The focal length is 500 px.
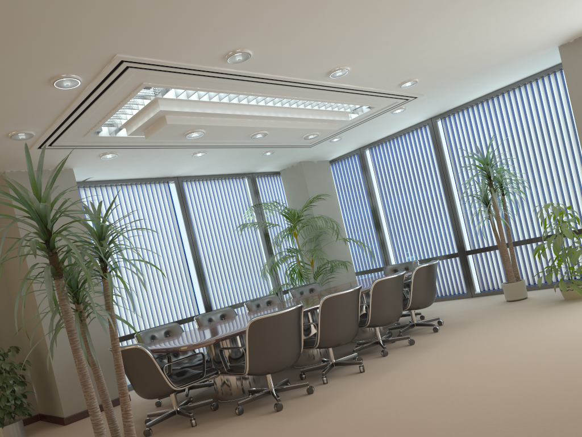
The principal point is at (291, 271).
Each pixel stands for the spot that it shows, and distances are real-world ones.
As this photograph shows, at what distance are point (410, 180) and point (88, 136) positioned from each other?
557 cm

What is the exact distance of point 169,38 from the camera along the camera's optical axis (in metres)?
3.68

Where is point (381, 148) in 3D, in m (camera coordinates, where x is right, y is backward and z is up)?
(1.65, -9.12, 2.24)

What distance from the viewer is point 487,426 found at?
9.92 ft

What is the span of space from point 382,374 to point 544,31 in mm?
4081

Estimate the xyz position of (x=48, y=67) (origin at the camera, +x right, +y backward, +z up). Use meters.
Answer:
(-1.79, -3.70, 1.50)

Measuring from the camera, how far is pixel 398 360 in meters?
5.20

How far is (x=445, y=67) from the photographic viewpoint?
5.85 meters

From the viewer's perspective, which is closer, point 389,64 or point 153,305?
point 389,64

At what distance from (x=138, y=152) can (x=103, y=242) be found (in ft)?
14.0

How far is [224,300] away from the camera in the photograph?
858 centimetres

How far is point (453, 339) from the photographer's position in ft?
18.2

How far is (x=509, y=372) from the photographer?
3940 mm

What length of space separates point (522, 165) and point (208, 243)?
5.10 m

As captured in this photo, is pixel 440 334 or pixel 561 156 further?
pixel 561 156

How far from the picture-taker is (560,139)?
7.06 m

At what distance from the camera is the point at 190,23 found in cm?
354

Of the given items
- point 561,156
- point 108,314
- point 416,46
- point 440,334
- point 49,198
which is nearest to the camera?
point 49,198

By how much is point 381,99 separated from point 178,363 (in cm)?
418

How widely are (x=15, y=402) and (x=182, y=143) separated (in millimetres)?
3603

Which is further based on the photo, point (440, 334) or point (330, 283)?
point (330, 283)

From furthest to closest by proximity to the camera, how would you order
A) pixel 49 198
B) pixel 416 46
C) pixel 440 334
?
pixel 440 334, pixel 416 46, pixel 49 198

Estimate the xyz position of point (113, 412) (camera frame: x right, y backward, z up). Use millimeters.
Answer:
(-916, -2593, -725)
